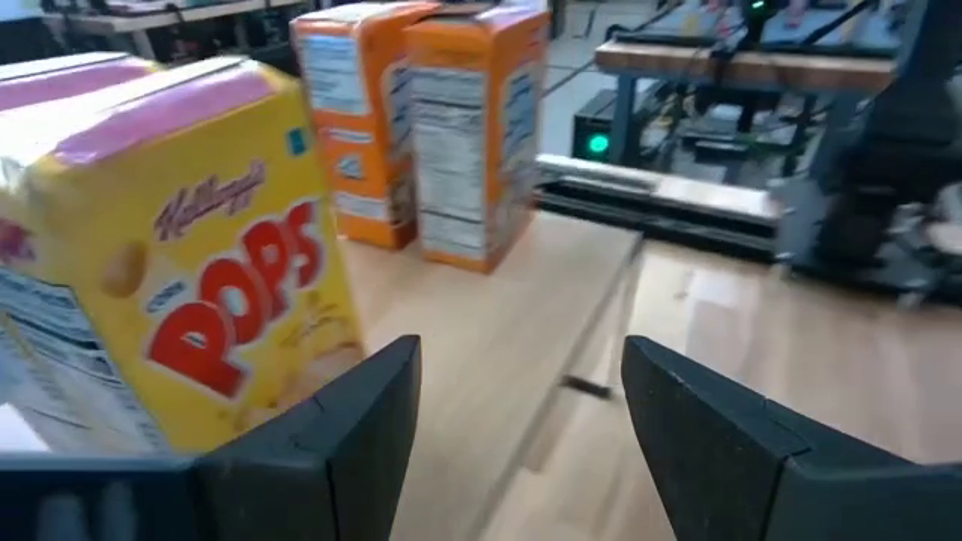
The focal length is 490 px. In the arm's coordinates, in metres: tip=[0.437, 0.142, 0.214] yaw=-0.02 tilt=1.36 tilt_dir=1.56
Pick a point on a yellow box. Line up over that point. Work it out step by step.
Yellow box: at (175, 298)
Where the gripper would land: below the image
Error right in the image ~ -0.079 m
Error up in the image ~ 0.006 m
Image right, in the arm's axes = (cos(yaw), sin(yaw)) = (cos(-0.02), sin(-0.02)) = (1.000, -0.020)
Image up, in the arm's axes = (-sin(yaw), cos(yaw)) = (0.020, 1.000)
Move = error right * image right + error up * image up = -0.079 * (1.000, -0.020) + 0.006 * (0.020, 1.000) = (-0.079, 0.008) m
Goal = tip + move = (0.437, 0.142) + (-0.079, 0.008) = (0.358, 0.150) m
Length of the move = sqrt((-0.079)**2 + 0.008**2) = 0.079 m
Lined up to begin with (within 0.02 m)? 0.079 >= 0.02, so no
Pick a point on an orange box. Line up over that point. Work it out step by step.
Orange box: at (475, 51)
Where the gripper would land: below the image
Error right in the image ~ -0.012 m
Error up in the image ~ 0.134 m
Image right, in the arm's axes = (cos(yaw), sin(yaw)) = (cos(-0.02), sin(-0.02)) = (1.000, -0.020)
Image up, in the arm's axes = (-sin(yaw), cos(yaw)) = (0.020, 1.000)
Move = error right * image right + error up * image up = -0.012 * (1.000, -0.020) + 0.134 * (0.020, 1.000) = (-0.009, 0.134) m
Goal = tip + move = (0.437, 0.142) + (-0.009, 0.134) = (0.428, 0.276) m
Length of the move = sqrt((-0.009)**2 + 0.134**2) = 0.134 m
Lined up to begin with (within 0.02 m)? 0.134 >= 0.02, so no
